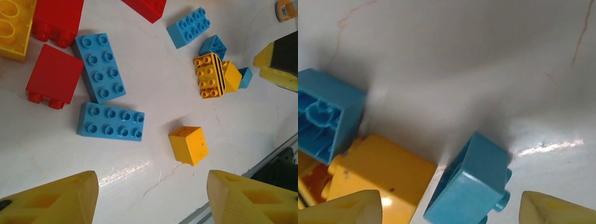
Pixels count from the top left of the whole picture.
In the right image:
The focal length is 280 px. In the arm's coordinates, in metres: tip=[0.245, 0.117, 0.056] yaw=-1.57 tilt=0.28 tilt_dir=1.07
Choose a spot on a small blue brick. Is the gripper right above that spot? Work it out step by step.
Small blue brick: at (470, 184)
Where the gripper would land: (459, 182)
Gap right in the picture ≈ 0.004 m
Gap up in the picture ≈ -0.001 m
Picture right, in the arm's axes = (cos(yaw), sin(yaw)) = (cos(-1.57), sin(-1.57)) = (0.001, -1.000)
Picture up, in the arm's axes = (-sin(yaw), cos(yaw)) = (1.000, 0.001)
Move = gap right · picture right + gap up · picture up = 0.004 · (0.001, -1.000) + (-0.001) · (1.000, 0.001) = (-0.001, -0.004) m
New position = tip + move = (0.245, 0.117) + (-0.001, -0.004) = (0.244, 0.113) m
Length of the move = √((-0.001)² + (-0.004)²) = 0.004 m
Lined up (within 0.02 m)? 0.004 < 0.02, so yes
